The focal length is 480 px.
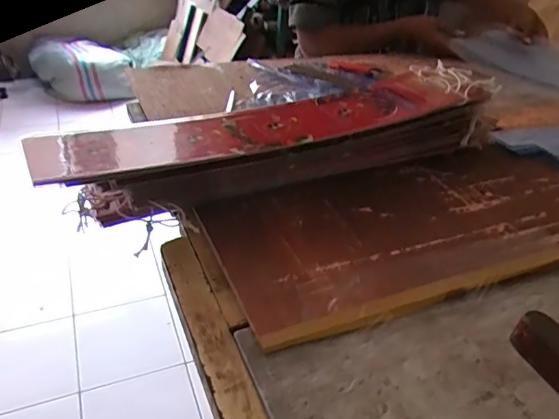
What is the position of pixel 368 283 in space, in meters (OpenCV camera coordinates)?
(0.092, 0.077, 0.497)

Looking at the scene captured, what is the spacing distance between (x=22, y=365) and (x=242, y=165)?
4.786ft

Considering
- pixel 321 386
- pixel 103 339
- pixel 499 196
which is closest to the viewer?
pixel 321 386

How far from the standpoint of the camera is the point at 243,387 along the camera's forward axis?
402 millimetres

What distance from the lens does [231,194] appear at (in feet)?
1.925

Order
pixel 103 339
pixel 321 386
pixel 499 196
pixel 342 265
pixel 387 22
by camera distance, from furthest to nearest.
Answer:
pixel 103 339
pixel 387 22
pixel 499 196
pixel 342 265
pixel 321 386

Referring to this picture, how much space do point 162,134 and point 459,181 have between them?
16.55 inches

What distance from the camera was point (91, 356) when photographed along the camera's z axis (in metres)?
1.586

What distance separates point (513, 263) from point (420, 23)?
1209 millimetres

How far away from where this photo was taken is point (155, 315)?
1.647m

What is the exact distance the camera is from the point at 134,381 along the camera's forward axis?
1447mm

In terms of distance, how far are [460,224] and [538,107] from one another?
52.3 cm

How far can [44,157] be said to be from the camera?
0.564 meters

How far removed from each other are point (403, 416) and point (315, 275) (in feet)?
0.544

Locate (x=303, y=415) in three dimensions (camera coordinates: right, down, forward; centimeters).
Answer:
(1.9, 16.6, 38.2)

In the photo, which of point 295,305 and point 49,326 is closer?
point 295,305

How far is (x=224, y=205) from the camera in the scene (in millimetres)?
598

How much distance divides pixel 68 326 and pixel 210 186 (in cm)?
127.6

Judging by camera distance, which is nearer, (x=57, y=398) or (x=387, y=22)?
(x=57, y=398)

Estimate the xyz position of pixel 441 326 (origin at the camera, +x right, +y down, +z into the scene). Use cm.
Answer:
(16.0, 11.5, 47.0)

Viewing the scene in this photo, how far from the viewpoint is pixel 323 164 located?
0.648 meters

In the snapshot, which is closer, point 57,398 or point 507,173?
point 507,173

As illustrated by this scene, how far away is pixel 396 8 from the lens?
1466 millimetres
